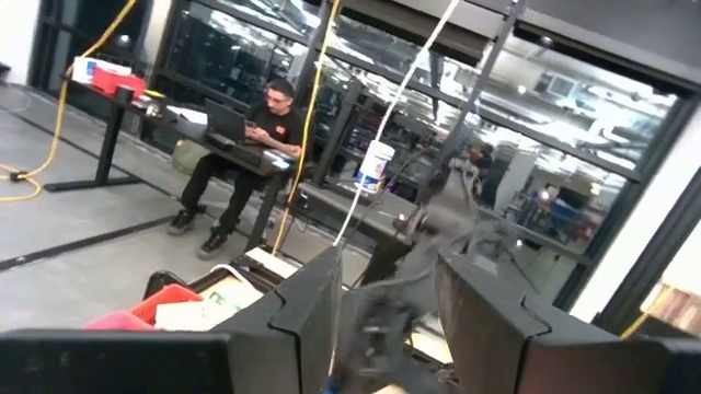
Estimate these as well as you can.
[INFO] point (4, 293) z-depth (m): 1.6
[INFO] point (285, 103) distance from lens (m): 2.7
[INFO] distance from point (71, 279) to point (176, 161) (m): 2.2
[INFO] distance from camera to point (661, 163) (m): 3.1
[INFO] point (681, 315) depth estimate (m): 2.9
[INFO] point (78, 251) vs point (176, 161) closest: point (78, 251)
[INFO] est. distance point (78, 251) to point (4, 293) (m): 0.5
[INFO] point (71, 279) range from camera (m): 1.8
